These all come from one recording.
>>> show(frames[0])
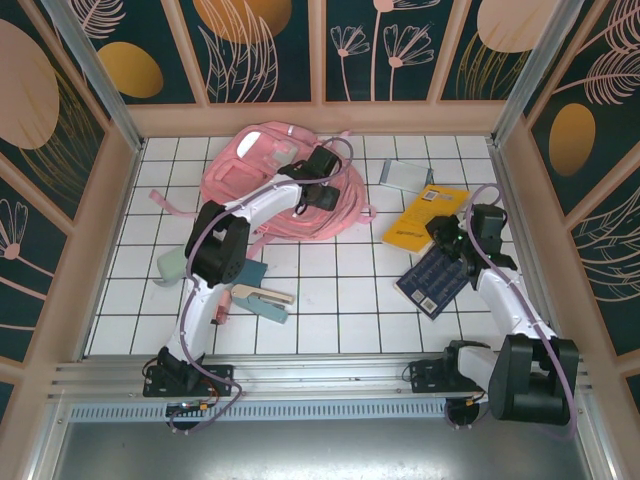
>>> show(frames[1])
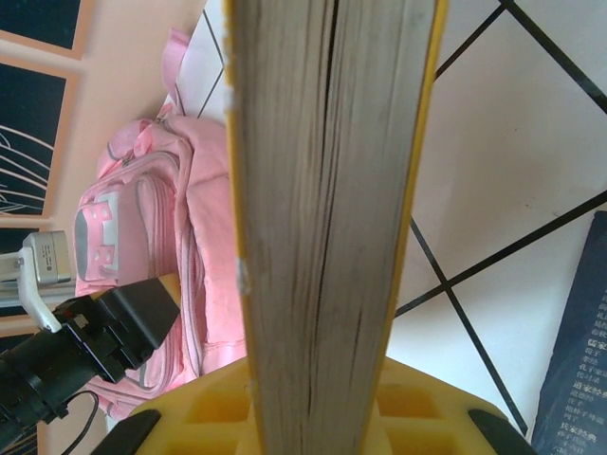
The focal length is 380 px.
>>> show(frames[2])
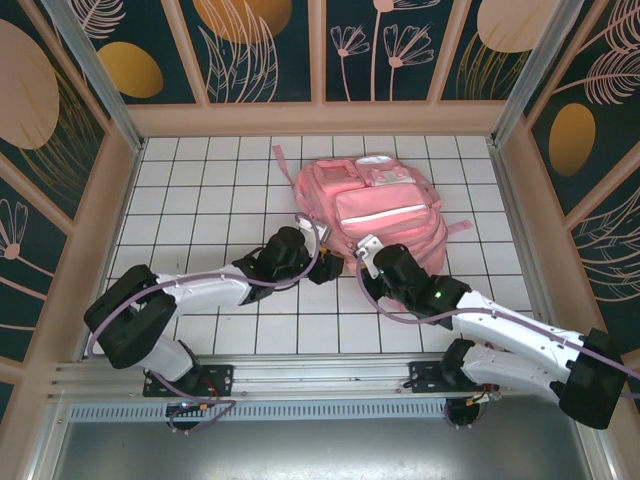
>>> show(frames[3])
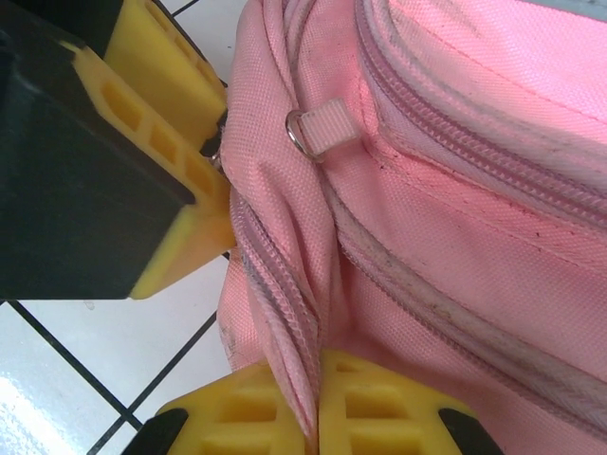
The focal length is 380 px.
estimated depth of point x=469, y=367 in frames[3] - 96 mm
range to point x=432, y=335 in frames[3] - 99 mm
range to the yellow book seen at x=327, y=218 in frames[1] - 49 mm
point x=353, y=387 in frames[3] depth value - 70 mm
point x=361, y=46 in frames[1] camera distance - 43 mm
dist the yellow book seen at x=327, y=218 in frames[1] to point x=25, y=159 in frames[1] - 669 mm
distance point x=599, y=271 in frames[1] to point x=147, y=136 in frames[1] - 402 mm
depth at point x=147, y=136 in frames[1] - 403 mm
